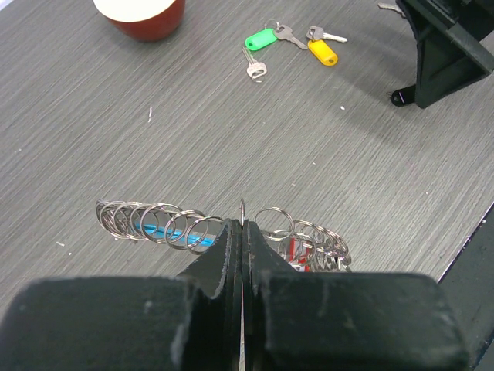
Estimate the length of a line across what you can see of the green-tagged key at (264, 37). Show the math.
Real size ≈ 4.1 cm
Opposite edges: (247, 46), (274, 33)
Apparent size = √((274 - 247)² + (46 - 33)²) = 30 px
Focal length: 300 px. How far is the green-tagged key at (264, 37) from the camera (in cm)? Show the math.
Depth = focal length · real size / apparent size = 300 · 4.1 / 30 = 41.0 cm
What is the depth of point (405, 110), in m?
0.357
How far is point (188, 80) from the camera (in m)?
0.395
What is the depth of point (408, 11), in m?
0.251
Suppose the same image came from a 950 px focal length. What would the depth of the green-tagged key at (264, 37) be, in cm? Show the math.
Depth = focal length · real size / apparent size = 950 · 4.1 / 30 = 129.8 cm
